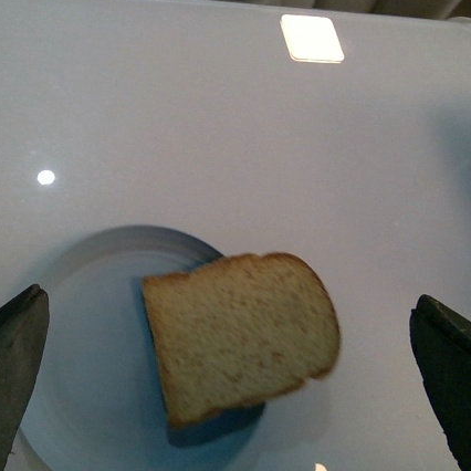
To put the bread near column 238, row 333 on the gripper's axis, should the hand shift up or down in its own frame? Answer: Down
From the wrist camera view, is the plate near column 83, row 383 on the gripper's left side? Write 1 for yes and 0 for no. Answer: 1
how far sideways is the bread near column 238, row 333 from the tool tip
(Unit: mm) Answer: Right: 29 mm
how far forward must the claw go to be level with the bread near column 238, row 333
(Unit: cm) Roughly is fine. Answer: Approx. 16 cm
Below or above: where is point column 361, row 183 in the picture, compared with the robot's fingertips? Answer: Above
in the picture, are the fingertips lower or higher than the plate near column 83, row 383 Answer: Higher
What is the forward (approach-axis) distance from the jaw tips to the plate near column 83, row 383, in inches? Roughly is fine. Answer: Approx. 6 in
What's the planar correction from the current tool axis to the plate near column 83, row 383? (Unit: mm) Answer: Left: 85 mm and down: 201 mm
